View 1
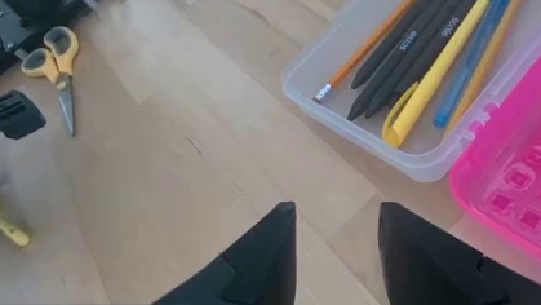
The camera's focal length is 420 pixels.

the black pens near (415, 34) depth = 299 mm
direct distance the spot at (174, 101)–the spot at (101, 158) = 83 mm
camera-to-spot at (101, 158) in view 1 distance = 386 mm
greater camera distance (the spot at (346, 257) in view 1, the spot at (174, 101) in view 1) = the spot at (174, 101) in view 1
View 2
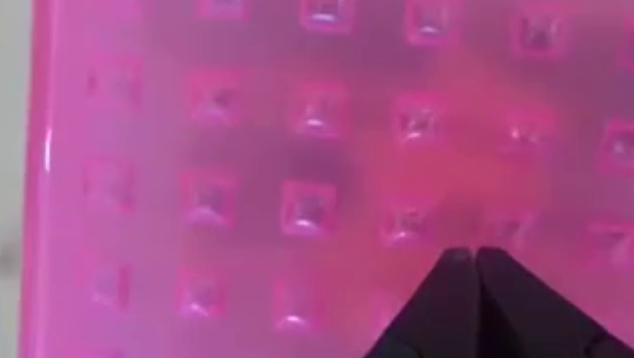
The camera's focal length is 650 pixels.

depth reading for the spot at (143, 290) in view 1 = 290 mm
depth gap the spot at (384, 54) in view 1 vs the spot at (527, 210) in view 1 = 96 mm
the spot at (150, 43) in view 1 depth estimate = 456 mm
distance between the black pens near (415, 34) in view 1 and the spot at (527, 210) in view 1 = 151 mm
